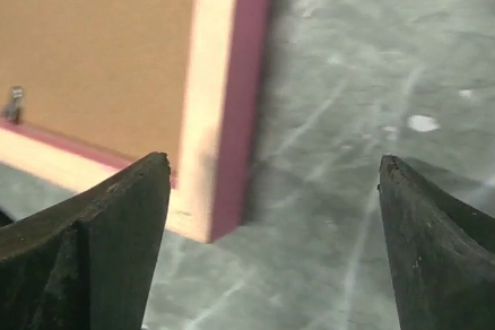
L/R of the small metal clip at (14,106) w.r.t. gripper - left
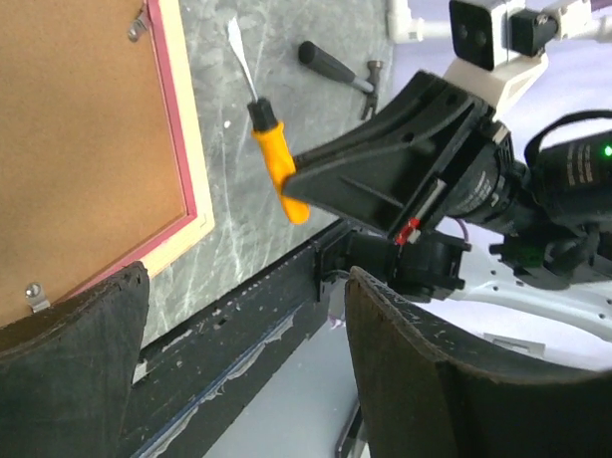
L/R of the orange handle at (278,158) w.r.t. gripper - right
